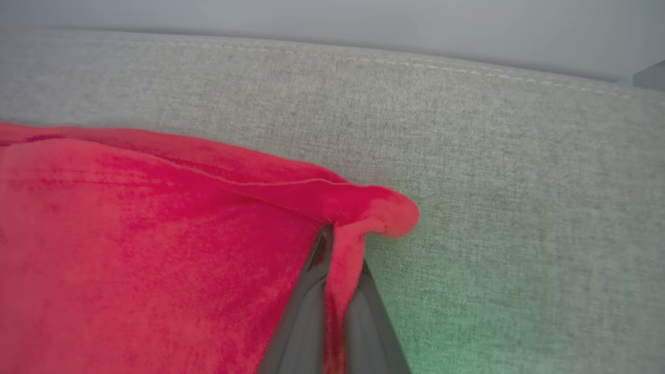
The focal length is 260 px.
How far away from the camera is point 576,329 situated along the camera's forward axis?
9.4 centimetres

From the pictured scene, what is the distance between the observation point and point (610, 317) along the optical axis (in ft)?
0.323

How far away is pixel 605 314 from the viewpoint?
99mm

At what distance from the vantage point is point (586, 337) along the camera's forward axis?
3.71 inches
